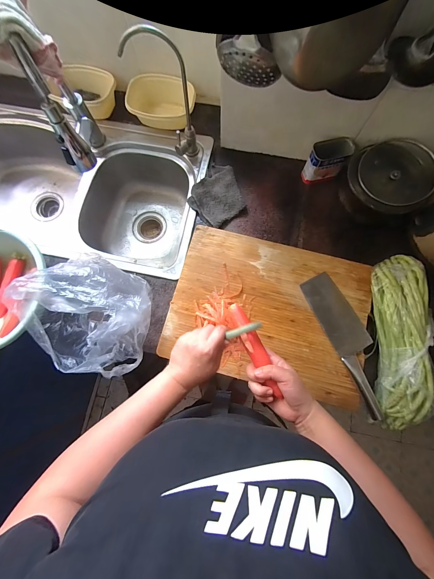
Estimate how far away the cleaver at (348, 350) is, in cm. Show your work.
Opposite edges: (304, 281), (381, 420)
Real span ≈ 34.7 cm
Span in pixels = √((381 − 304)² + (420 − 281)²) = 159 px
Focal length ≈ 240 px
Distance from the camera = focal length × real span / span in pixels = 240 × 34.7 / 159 = 52.4 cm
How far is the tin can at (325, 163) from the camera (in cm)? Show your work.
Opposite edges: (343, 136), (306, 184)
Real span ≈ 14.9 cm
Span in pixels = √((343 − 306)² + (184 − 136)²) = 61 px
Distance from the camera = focal length × real span / span in pixels = 240 × 14.9 / 61 = 58.6 cm
